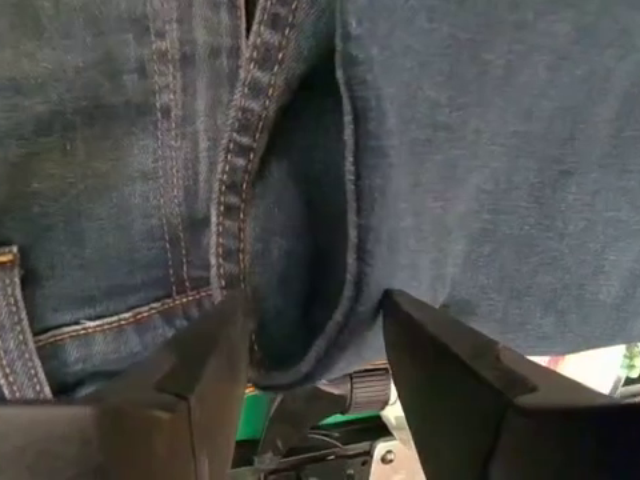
Operator: Hey, which is nearer the camera, point 399,318 or point 212,411?
Robot: point 212,411
Operator: closer to camera: point 399,336 or point 460,440?
Robot: point 460,440
Operator: What's the z-distance of point 171,376 from the camera, in mm?
Robot: 61
